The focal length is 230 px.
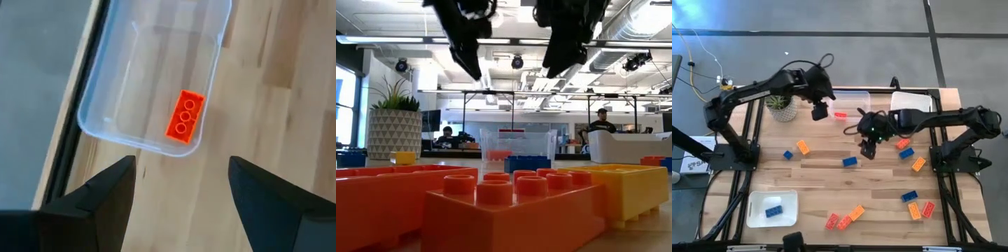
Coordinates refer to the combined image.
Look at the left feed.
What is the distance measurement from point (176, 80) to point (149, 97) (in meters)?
0.044

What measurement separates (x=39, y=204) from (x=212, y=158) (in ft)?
0.809

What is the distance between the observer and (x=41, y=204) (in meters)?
0.310

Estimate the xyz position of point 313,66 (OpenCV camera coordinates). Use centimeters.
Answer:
(18.9, -7.8, 29.6)

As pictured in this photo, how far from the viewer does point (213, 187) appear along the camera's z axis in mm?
289

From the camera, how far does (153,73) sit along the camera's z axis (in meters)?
0.326

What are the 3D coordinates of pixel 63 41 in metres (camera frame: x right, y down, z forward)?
(-0.621, -0.500, 1.335)

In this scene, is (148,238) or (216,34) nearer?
(148,238)

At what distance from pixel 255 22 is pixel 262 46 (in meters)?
0.037

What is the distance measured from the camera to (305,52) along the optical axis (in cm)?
30.0

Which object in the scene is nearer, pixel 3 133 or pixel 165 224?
pixel 165 224

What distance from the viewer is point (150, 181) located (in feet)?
0.994

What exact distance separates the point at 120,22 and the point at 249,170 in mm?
326

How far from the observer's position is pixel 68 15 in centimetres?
136.1

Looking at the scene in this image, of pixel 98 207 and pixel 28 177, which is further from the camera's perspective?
pixel 28 177

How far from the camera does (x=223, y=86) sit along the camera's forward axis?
0.310 meters

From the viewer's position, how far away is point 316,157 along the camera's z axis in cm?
27.8
